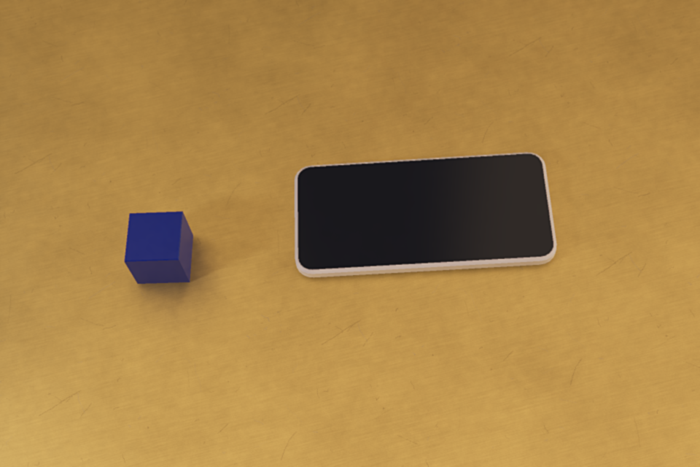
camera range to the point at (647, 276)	59.0 centimetres
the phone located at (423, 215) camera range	60.8 centimetres
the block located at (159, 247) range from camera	58.3 centimetres
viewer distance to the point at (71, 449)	56.4 centimetres
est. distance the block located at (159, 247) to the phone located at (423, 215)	15.8 centimetres
